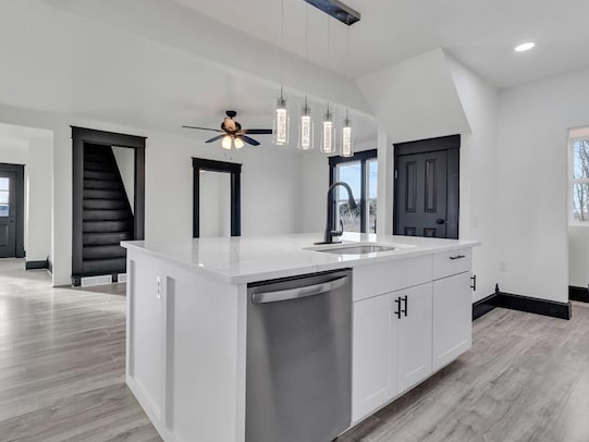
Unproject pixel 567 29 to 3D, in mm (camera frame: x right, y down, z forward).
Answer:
(2378, -1662, 2901)

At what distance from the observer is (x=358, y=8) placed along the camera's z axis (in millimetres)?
2582

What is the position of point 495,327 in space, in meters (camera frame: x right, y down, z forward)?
(2.09, 1.10, 3.45)

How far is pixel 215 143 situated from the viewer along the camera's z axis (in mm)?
6266

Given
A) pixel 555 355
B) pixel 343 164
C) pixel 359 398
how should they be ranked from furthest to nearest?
pixel 343 164 → pixel 555 355 → pixel 359 398

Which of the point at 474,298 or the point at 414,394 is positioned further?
the point at 474,298

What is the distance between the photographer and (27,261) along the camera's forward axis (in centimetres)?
624

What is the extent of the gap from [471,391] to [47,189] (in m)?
7.31

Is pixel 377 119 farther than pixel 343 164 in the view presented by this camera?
No

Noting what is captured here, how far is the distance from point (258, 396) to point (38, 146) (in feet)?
22.4

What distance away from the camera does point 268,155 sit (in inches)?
281

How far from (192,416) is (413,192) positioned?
3.84 meters

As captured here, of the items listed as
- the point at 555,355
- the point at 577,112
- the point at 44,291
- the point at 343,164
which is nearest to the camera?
the point at 555,355

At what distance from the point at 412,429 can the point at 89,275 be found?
505cm

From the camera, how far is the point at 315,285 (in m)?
1.37

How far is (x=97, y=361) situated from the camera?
2.49m

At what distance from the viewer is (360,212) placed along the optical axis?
6776mm

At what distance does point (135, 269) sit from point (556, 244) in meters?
4.35

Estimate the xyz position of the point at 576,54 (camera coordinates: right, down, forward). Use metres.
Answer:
(2.81, -1.66, 3.33)

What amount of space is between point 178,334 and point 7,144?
25.1 ft

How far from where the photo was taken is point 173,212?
5.88 meters

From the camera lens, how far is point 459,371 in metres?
2.41

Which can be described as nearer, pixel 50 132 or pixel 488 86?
pixel 488 86
